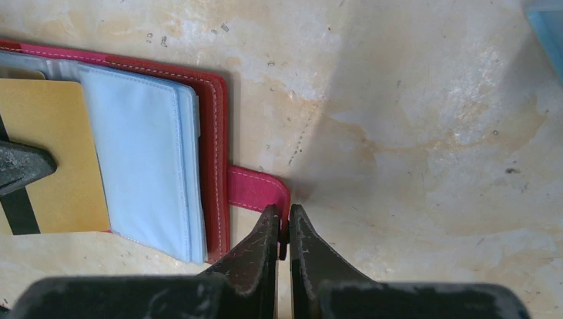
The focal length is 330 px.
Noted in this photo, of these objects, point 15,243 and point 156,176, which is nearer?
point 156,176

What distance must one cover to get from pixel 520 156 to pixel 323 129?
0.073 meters

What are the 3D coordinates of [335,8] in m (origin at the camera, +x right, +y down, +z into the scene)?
(0.019, -0.052, 0.115)

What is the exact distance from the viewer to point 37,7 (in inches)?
5.90

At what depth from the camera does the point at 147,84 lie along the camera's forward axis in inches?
5.36

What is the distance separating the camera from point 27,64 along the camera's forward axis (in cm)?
15.6

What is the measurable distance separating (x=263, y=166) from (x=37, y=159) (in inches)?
4.28

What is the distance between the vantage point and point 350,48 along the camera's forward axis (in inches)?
4.67

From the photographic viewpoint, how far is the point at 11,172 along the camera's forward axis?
0.161m

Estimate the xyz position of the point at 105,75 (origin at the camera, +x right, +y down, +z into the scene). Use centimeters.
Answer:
(-7.5, -3.6, 14.4)

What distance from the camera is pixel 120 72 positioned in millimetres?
143

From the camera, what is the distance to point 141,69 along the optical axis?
5.68 inches

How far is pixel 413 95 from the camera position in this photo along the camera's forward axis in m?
0.119

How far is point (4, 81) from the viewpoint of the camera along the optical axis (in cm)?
15.0

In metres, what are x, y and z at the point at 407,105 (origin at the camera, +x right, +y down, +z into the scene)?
(0.047, -0.020, 0.121)

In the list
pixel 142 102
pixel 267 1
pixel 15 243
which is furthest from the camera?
pixel 15 243

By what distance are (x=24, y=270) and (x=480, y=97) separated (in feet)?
1.034

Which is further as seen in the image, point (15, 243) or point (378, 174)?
point (15, 243)

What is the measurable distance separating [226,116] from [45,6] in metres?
0.093

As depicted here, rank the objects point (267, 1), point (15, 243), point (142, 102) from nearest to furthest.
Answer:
point (267, 1)
point (142, 102)
point (15, 243)

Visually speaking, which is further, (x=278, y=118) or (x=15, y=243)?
(x=15, y=243)

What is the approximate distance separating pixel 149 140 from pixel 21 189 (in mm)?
81

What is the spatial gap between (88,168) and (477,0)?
7.14 inches
